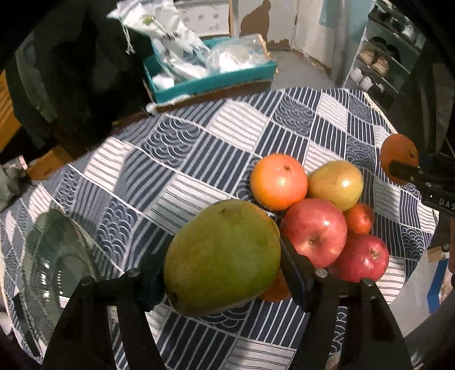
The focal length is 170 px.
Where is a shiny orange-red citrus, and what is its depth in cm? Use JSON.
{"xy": [279, 181], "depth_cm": 17.0}
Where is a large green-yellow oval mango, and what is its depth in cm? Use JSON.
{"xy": [222, 258], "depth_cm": 7.2}
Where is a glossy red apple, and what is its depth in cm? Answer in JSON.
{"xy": [314, 232], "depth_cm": 13.4}
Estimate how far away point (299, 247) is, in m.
0.14
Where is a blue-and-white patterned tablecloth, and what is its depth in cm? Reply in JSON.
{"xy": [176, 159], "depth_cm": 22.5}
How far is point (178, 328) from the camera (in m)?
0.13
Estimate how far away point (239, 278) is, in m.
0.07
